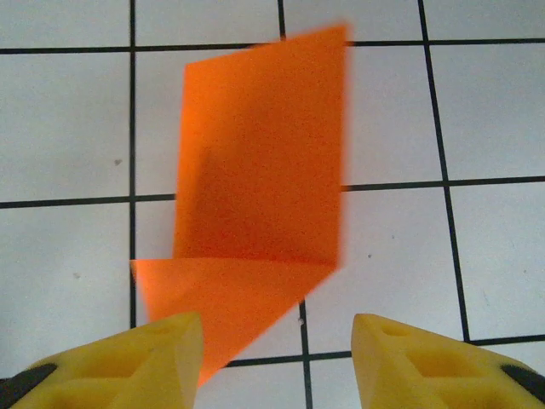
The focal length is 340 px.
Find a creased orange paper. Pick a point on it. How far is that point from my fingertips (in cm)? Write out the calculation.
Where the fingertips would meet: pixel (276, 329), depth ≈ 9.4 cm
Creased orange paper: pixel (255, 170), depth ≈ 20.6 cm
Ahead = object depth - fingertip depth = 20.6 - 9.4 = 11.2 cm
Right of the fingertips ≈ -1.1 cm
Down from the fingertips ≈ -5.6 cm
Distance = √(ahead² + right² + down²) = √(11.2² + (-1.1)² + (-5.6)²) = 12.6 cm
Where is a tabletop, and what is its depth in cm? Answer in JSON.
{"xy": [68, 128], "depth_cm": 21.0}
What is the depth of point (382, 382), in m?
0.070
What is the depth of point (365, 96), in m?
0.224
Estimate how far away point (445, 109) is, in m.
0.226
